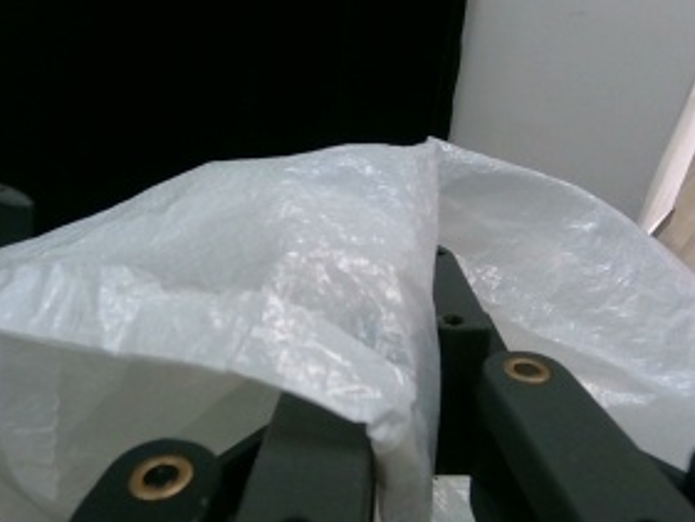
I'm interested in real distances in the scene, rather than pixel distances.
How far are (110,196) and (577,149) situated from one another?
140.6 cm

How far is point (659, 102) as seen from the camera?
1541 millimetres

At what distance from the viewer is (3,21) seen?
1.03 metres

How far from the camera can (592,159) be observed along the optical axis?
1.71m

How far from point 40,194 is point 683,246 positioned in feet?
7.21

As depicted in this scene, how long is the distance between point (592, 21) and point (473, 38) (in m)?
0.38

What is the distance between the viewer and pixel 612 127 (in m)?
1.64

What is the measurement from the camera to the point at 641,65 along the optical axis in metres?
1.53

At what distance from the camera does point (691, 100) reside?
1551mm

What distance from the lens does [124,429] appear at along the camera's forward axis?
3.48 inches

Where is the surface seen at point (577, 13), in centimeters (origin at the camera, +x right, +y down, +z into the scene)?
(68.8, -74.0, 158.4)

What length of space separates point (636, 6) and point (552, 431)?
1793 mm

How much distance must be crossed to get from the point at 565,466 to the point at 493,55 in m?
1.93

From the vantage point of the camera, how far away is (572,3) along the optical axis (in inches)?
62.36

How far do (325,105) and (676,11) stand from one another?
1014 mm

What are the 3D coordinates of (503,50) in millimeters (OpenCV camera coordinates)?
(516, -696, 1759)

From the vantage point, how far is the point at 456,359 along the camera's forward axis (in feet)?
0.26

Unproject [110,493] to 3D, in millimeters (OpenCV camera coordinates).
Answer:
(-24, 23, 55)

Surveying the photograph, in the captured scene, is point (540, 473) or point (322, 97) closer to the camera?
point (540, 473)
